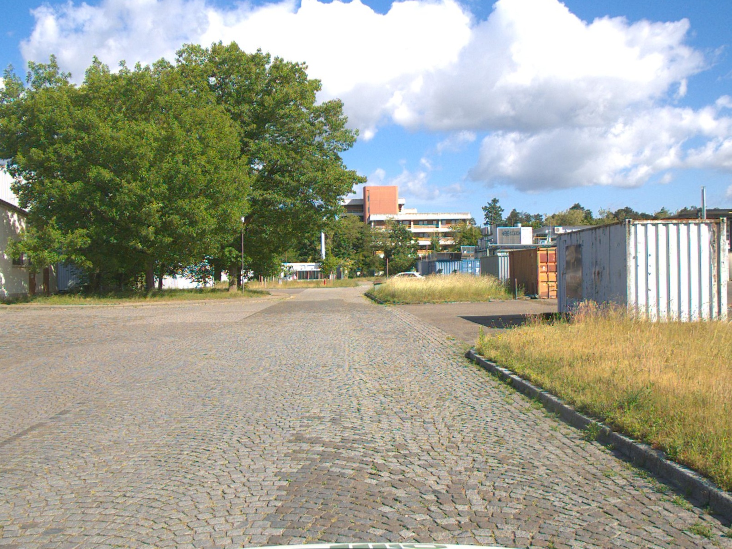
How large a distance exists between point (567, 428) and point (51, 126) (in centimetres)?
3590

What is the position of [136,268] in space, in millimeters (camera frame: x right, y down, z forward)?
(-15284, -402, 48740)

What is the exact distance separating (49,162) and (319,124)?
78.0 feet

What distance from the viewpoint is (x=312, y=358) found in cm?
1357

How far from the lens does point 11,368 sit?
43.0 ft

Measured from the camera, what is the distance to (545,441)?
23.2 feet

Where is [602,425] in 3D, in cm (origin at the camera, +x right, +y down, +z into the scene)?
(233, 142, 734)

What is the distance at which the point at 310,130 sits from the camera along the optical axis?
50.8 m

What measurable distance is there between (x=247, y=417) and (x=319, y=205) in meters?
46.0

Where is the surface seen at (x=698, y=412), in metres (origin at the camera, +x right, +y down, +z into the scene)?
(3.00, 1.19, 6.74)

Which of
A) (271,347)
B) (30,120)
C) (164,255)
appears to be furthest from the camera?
(164,255)

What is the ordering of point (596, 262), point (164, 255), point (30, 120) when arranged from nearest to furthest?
point (596, 262)
point (30, 120)
point (164, 255)

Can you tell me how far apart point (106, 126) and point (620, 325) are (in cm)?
3013

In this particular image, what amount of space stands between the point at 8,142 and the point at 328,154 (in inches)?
871

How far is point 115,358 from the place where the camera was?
14269 mm

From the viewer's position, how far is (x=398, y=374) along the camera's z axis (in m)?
11.8

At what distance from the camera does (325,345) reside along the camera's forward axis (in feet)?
53.3

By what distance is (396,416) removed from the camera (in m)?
8.25

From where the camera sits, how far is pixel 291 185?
52118 millimetres

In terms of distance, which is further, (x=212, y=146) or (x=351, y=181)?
(x=351, y=181)

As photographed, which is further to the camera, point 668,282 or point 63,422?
point 668,282

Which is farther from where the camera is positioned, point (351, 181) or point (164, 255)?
point (351, 181)

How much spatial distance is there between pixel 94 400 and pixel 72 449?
2.80 meters
